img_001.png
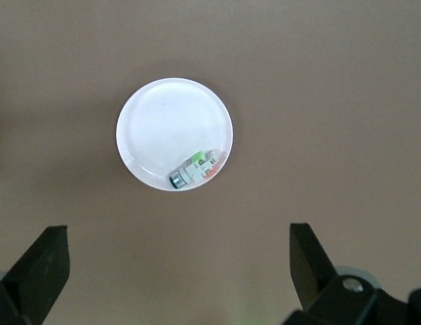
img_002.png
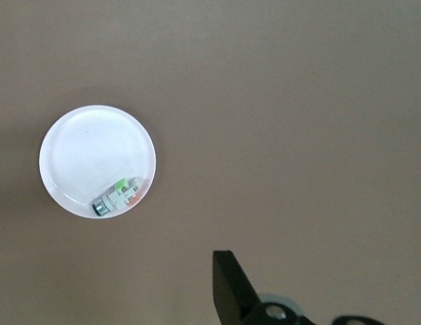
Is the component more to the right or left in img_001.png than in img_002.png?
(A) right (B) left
A
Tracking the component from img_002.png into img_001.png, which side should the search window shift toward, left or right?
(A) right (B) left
A
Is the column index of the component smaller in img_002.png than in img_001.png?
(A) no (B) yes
B
